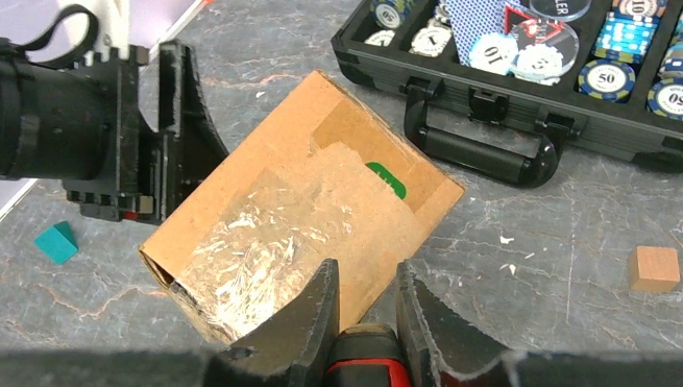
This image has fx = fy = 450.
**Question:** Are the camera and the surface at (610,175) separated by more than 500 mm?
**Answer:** nope

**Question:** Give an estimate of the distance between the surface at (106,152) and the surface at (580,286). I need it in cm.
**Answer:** 32.3 cm

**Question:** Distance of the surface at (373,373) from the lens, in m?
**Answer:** 0.087 m

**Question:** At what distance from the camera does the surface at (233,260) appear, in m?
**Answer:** 0.191 m

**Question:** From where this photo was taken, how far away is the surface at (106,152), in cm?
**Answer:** 24.7 cm

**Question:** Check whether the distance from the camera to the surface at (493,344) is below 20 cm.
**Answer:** yep

